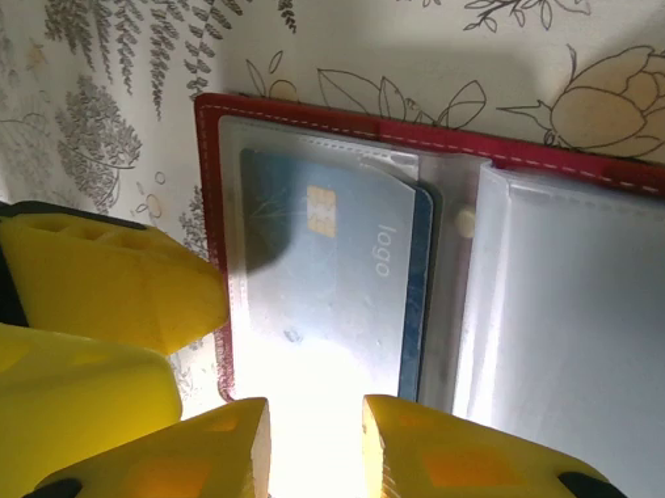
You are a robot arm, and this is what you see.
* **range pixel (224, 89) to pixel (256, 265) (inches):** 1.9
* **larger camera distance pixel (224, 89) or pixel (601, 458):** pixel (224, 89)
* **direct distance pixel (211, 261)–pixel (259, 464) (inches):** 3.6
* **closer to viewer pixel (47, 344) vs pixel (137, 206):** pixel (47, 344)
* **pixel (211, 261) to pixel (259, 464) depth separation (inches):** 3.2
